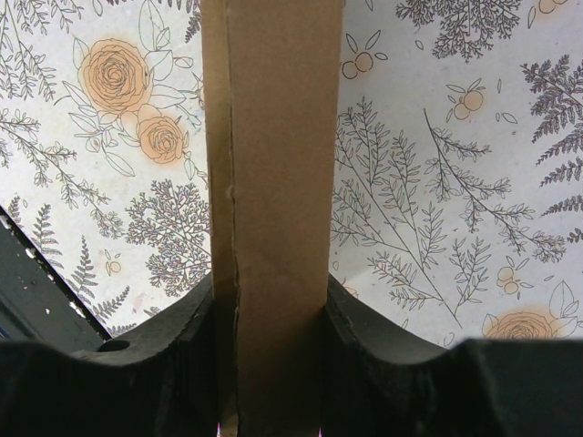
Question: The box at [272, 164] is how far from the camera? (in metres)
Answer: 0.09 metres.

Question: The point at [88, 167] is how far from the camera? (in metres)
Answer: 0.23 metres.

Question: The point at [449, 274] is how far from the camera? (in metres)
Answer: 0.24 metres.

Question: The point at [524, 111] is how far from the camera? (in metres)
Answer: 0.21 metres.

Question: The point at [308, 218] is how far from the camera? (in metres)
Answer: 0.09 metres.

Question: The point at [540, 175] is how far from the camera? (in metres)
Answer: 0.22 metres.

